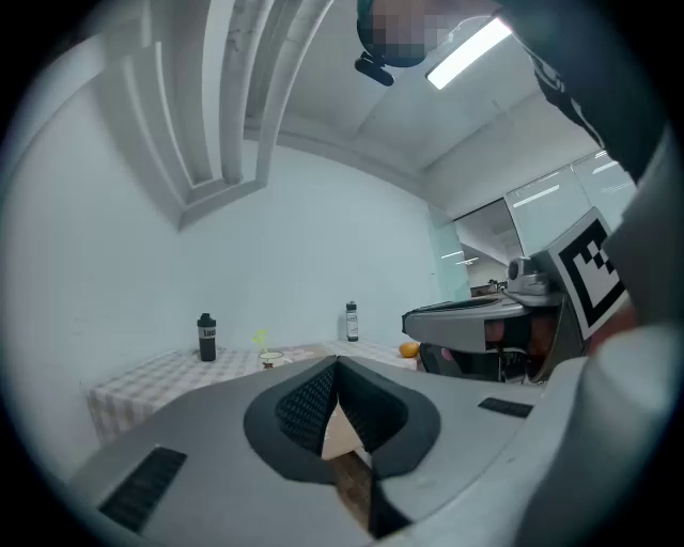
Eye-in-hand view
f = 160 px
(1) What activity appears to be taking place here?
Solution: A person seems to be handling hand-held grippers near a table, though the exact task isn't clear.
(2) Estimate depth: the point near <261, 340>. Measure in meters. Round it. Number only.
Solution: 0.8
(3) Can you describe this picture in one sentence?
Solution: A fisheye view past a grey gripper with black textured fingers shows a white-walled room with a checked-cloth table holding bottles, and a person beside a second device bearing a black-and-white marker.
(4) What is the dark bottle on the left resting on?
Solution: It is standing on a table covered with a checked cloth.
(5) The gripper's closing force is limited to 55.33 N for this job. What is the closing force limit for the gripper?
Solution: 55.33 N
